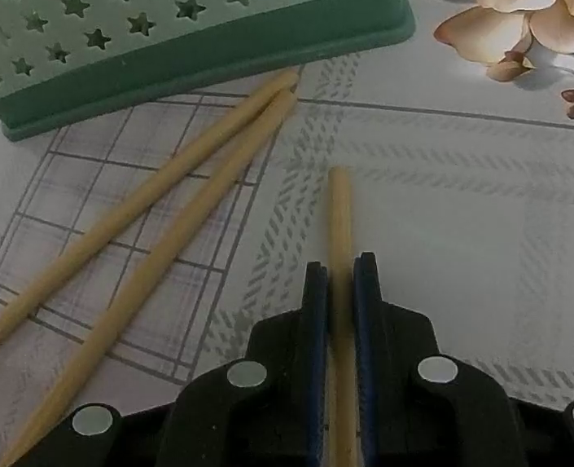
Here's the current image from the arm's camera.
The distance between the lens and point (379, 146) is 15.2 centimetres.
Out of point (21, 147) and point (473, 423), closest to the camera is point (473, 423).
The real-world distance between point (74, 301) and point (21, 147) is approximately 8.8 centimetres.
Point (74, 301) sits 15.6 centimetres from the camera.
